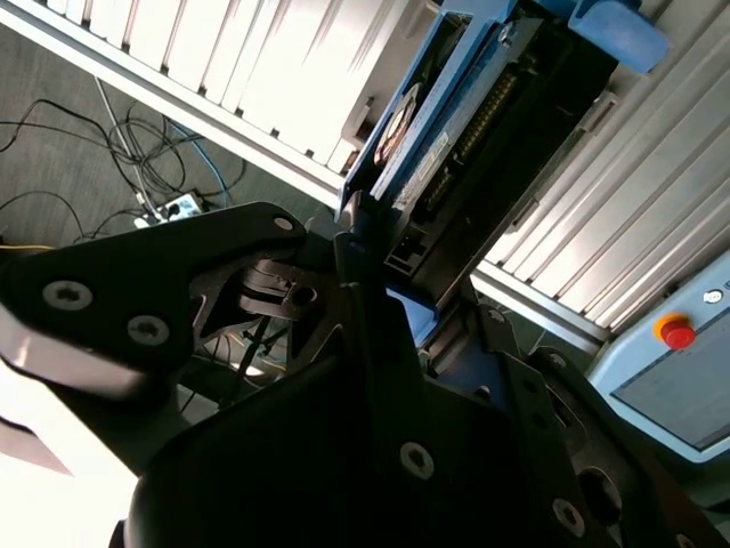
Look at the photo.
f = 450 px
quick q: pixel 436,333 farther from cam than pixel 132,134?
No.
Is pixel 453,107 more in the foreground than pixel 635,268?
Yes.
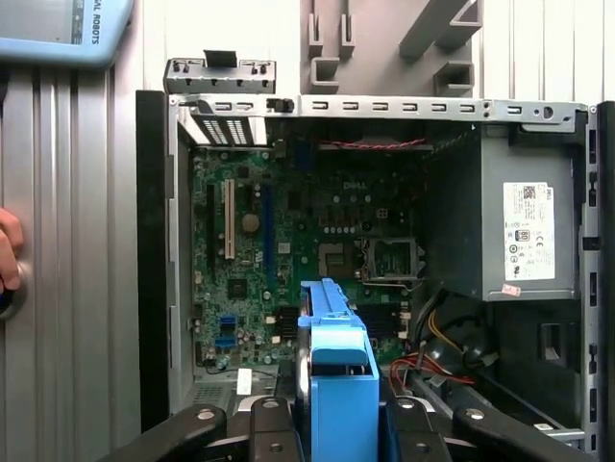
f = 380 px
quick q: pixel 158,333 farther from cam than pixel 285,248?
No.
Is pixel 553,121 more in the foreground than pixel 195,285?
Yes.
